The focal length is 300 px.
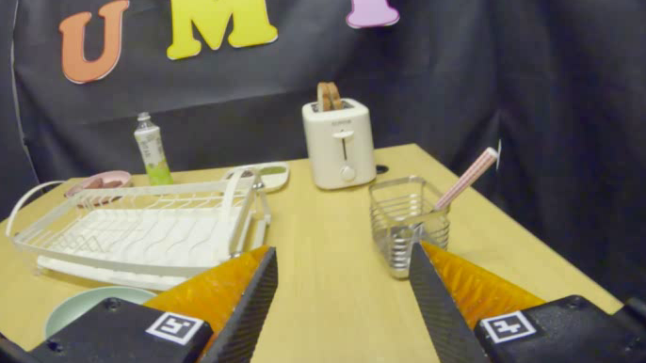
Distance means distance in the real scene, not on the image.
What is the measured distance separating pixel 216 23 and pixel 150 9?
24.9 centimetres

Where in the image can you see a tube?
[151, 149]

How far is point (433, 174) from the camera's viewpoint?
60.3cm

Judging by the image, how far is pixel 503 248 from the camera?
12.61 inches

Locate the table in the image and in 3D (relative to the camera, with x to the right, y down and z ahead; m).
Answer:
[340, 332], at (0.012, 0.162, 0.247)

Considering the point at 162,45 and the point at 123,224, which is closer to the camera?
the point at 123,224

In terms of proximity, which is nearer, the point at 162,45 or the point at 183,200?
the point at 183,200

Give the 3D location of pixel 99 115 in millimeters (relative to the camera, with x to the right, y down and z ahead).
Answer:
(-749, -205, 776)

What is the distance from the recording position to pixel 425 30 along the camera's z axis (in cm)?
79.0

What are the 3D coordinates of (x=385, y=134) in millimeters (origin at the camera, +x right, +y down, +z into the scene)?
(192, -165, 908)

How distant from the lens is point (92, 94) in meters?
0.746

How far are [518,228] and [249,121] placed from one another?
747mm

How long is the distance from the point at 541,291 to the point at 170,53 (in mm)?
1018

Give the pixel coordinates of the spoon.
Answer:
[466, 179]

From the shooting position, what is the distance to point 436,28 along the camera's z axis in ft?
2.576

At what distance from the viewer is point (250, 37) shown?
2.484 ft

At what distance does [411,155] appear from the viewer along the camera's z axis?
740 millimetres

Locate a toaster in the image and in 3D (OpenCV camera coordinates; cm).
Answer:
(340,143), at (3.2, -7.9, 55.1)

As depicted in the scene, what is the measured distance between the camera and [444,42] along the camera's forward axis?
80.0cm

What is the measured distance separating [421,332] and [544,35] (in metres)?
0.818

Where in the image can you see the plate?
(85, 302)

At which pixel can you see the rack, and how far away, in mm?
(142, 236), 448 mm

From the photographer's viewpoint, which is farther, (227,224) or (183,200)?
(183,200)
